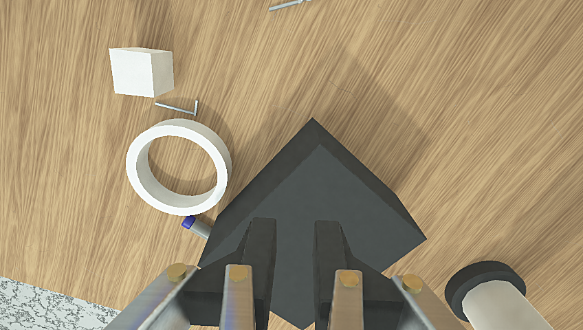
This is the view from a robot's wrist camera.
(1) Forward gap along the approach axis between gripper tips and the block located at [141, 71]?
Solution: 14.3 centimetres
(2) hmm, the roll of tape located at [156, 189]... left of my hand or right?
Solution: left
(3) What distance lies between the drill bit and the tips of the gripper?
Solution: 20.5 centimetres
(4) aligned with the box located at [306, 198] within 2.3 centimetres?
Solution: no
